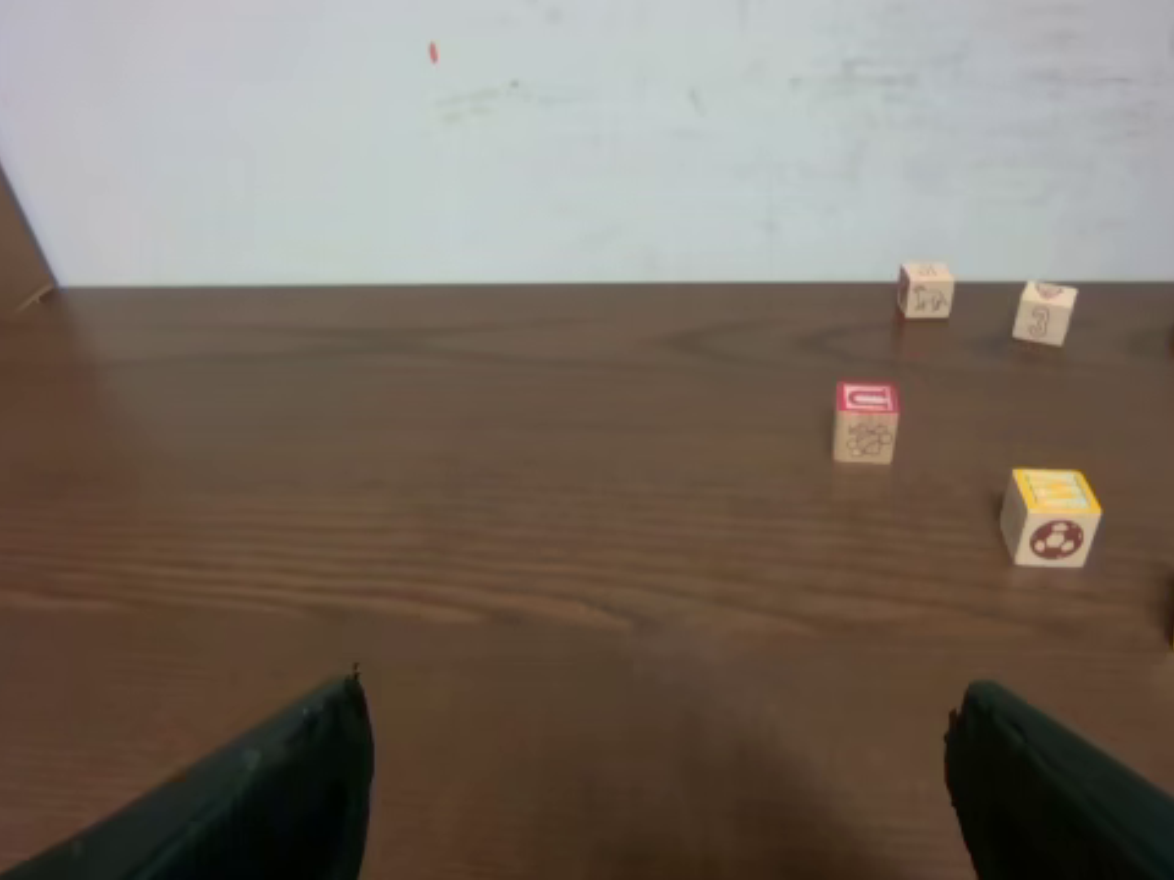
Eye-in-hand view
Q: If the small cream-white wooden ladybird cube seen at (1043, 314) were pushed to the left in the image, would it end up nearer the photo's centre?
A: yes
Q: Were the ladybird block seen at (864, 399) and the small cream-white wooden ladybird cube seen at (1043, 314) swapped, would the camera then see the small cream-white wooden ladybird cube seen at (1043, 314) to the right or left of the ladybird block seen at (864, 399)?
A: left
